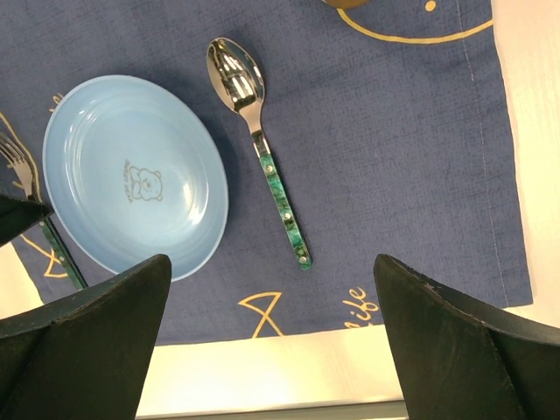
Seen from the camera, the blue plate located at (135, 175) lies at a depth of thirty-four centimetres.
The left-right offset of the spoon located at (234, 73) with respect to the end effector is three centimetres left.
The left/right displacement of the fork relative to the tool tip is twenty-nine centimetres left.
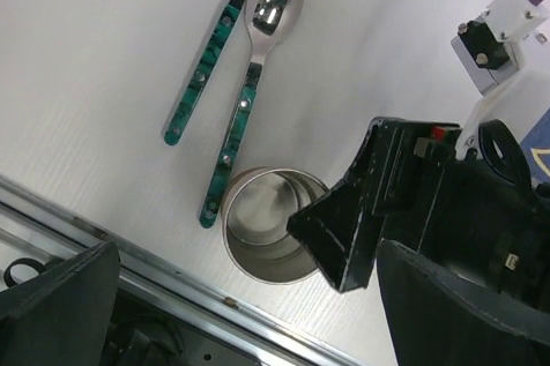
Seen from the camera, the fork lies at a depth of thirty-four centimetres.
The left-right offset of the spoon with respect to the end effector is two centimetres right.
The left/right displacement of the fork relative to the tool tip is two centimetres left.
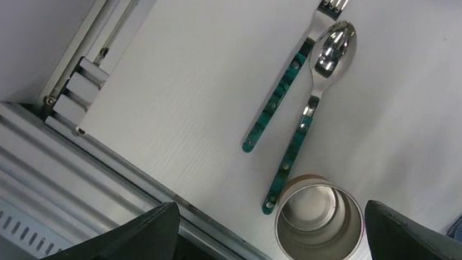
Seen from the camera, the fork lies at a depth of thirty-three centimetres.
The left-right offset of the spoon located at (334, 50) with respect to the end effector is six centimetres right.
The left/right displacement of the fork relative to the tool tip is six centimetres right.
